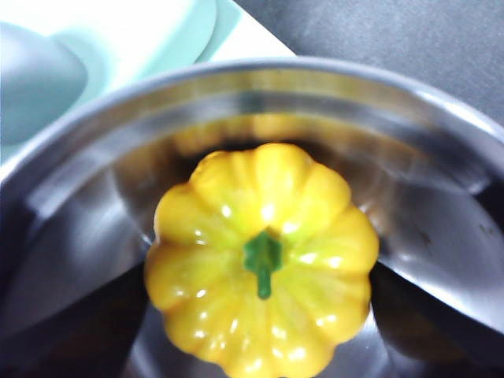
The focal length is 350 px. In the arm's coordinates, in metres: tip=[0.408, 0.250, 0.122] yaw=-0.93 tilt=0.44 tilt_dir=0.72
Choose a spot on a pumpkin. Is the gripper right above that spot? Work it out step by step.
Pumpkin: at (261, 258)
Where the gripper would land: (261, 273)
Gap right in the picture ≈ 0.001 m
Gap up in the picture ≈ 0.008 m
Picture right, in the arm's axes = (cos(yaw), sin(yaw)) = (cos(-0.93), sin(-0.93)) = (0.598, -0.802)
Picture up, in the arm's axes = (-sin(yaw), cos(yaw)) = (0.802, 0.598)
Move = gap right · picture right + gap up · picture up = 0.001 · (0.598, -0.802) + 0.008 · (0.802, 0.598) = (0.007, 0.004) m
New position = tip + move = (0.408, 0.250) + (0.007, 0.004) = (0.415, 0.254) m
Length of the move = √(0.007² + 0.004²) = 0.008 m
Lined up (within 0.02 m)? 0.008 < 0.02, so yes
